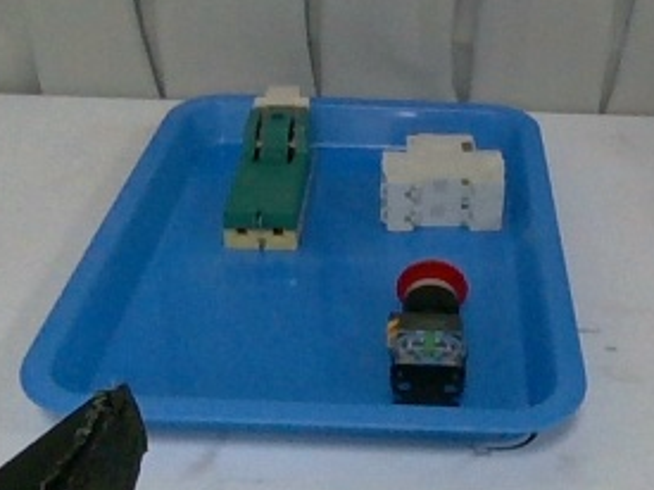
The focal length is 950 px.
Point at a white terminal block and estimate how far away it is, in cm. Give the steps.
Position in the image: (443, 179)
Opposite edges: (384, 181), (502, 181)
Size in the image = 502 - 384 = 118 px
Real size ≈ 7.3 cm
Depth = focal length × real size / size in the image = 950 × 7.3 / 118 = 58.8 cm
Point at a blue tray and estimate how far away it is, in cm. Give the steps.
Position in the image: (227, 338)
Opposite edges: (84, 255), (564, 277)
Size in the image = √((564 - 84)² + (277 - 255)²) = 481 px
Real size ≈ 26.0 cm
Depth = focal length × real size / size in the image = 950 × 26.0 / 481 = 51.4 cm
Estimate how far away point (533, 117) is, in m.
0.670
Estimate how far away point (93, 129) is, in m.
0.701
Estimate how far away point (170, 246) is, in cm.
57.8
